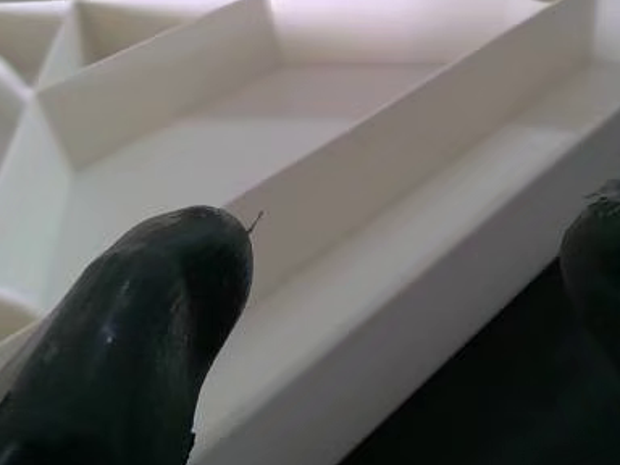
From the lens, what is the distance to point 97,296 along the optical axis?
7.0 cm

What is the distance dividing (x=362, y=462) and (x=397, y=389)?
1.7 cm

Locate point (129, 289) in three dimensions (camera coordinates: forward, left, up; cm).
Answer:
(7.1, 1.9, -0.6)

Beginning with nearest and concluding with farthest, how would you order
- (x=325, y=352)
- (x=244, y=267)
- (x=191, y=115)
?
(x=244, y=267)
(x=325, y=352)
(x=191, y=115)

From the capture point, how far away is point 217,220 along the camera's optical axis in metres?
0.092

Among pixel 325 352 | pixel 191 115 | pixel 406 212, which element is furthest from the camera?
pixel 191 115

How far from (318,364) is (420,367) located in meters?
0.033

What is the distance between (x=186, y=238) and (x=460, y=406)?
0.292 ft

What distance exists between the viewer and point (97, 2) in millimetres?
294

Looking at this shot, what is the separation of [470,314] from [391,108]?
2.31 inches

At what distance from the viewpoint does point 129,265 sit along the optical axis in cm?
7.5

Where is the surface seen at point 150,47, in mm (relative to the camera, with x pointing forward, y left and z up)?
(257, 61, 72)

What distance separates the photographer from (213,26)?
0.876 ft

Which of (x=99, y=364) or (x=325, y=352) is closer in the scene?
(x=99, y=364)

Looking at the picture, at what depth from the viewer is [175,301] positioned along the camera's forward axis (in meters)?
0.075

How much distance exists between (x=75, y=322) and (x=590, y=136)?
0.143 meters

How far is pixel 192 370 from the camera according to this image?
0.083 meters

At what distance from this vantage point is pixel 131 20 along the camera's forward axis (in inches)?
11.42

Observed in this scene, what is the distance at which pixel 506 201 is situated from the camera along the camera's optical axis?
5.93 inches

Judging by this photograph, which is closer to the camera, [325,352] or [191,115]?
[325,352]

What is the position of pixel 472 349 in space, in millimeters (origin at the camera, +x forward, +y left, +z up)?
(159, -40, -28)

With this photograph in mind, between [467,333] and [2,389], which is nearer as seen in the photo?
[2,389]
